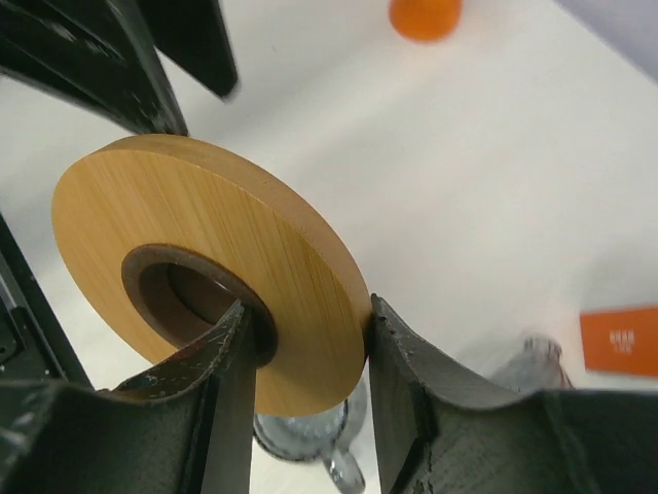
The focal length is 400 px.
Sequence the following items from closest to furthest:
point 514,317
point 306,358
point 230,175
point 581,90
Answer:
point 230,175, point 306,358, point 514,317, point 581,90

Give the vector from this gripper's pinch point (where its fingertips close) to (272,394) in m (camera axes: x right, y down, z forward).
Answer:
(-0.018, 0.035, 0.004)

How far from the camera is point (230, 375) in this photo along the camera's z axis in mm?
87

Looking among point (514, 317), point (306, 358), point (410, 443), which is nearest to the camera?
point (410, 443)

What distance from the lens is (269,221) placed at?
0.101m

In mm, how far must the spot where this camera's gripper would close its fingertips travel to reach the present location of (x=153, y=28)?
149

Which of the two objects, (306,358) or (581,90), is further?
(581,90)

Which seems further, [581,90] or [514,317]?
[581,90]

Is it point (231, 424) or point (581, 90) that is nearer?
point (231, 424)

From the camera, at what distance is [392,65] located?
491 millimetres

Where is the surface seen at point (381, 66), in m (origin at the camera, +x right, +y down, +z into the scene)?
(0.065, -0.226, 0.492)

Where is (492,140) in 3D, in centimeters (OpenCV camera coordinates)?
(18.7, -12.5, 45.6)

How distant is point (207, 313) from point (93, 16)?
0.107m

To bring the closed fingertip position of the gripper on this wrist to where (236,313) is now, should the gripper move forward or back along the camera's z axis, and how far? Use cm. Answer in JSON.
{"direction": "back", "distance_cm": 2.9}

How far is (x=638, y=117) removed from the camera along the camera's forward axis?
454 millimetres

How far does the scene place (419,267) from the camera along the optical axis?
42.0cm

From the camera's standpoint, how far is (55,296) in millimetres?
430

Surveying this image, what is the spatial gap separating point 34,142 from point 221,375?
1.806 feet

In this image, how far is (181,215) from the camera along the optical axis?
110mm

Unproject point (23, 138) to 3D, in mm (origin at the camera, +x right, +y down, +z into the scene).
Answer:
(-375, -137, 488)

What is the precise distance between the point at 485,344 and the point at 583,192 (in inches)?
7.90

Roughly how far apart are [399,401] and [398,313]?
0.328 m

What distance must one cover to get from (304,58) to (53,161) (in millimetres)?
328

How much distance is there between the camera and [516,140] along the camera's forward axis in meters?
0.455

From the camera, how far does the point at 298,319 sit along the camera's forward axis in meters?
0.122

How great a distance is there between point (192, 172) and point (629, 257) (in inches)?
18.29

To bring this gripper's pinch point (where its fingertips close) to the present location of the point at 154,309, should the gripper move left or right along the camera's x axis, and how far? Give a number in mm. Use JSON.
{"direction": "left", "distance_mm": 62}
